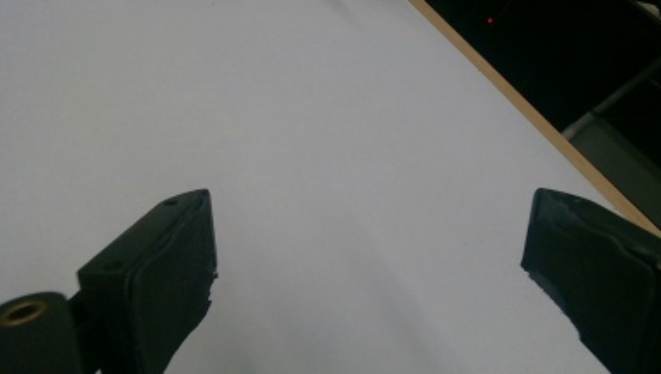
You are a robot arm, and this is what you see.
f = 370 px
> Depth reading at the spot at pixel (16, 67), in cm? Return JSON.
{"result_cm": 18.0}
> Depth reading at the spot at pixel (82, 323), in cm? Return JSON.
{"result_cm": 5.8}
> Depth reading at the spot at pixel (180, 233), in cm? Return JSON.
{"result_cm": 7.5}
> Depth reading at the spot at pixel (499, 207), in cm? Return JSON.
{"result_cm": 27.5}
